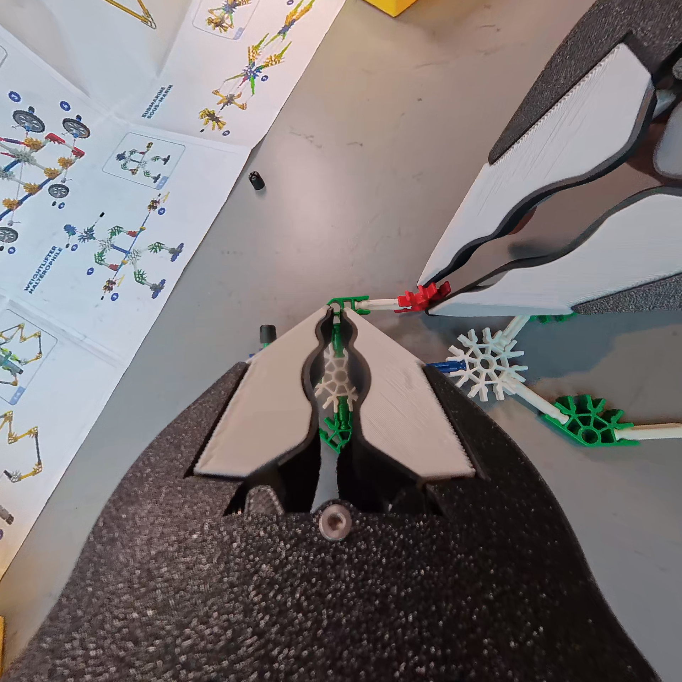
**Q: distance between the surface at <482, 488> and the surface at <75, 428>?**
25 cm

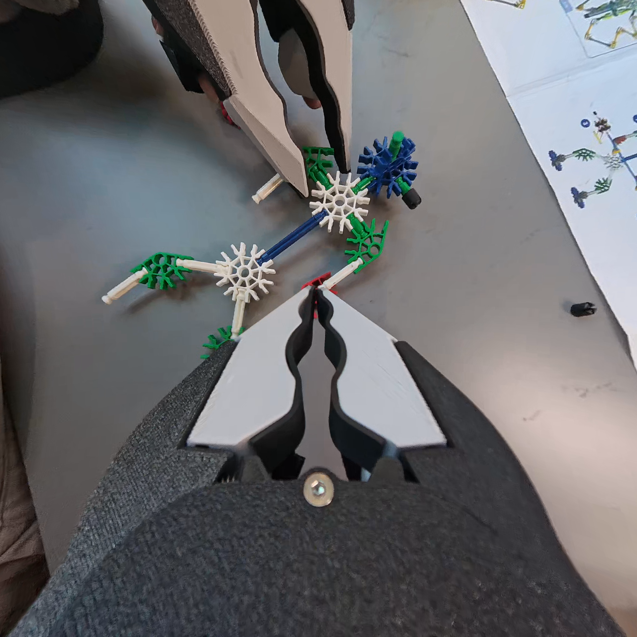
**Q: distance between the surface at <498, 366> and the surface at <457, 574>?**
17 cm

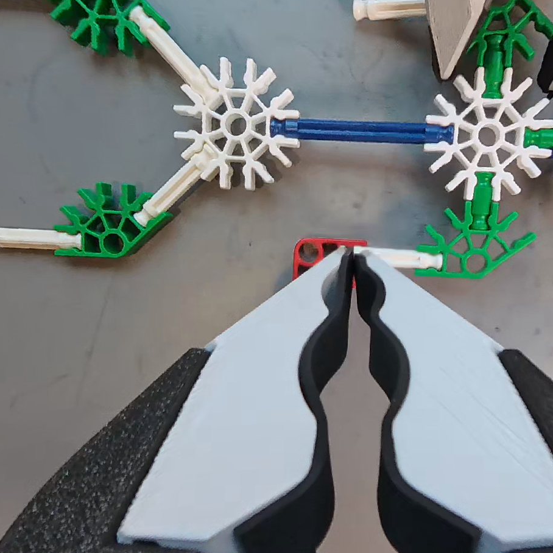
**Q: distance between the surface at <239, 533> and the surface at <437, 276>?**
11 cm

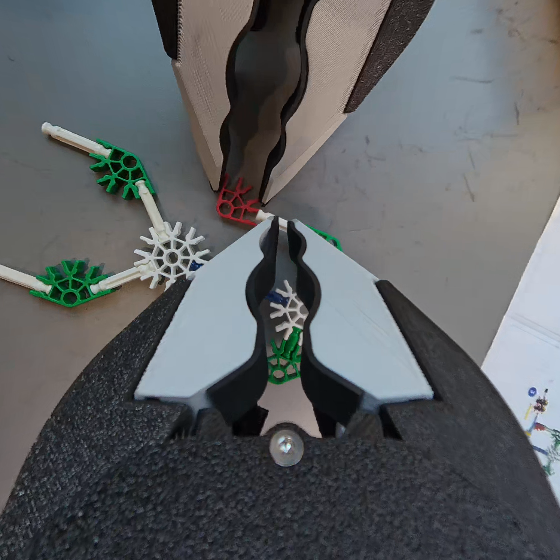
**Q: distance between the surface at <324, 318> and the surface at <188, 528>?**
5 cm

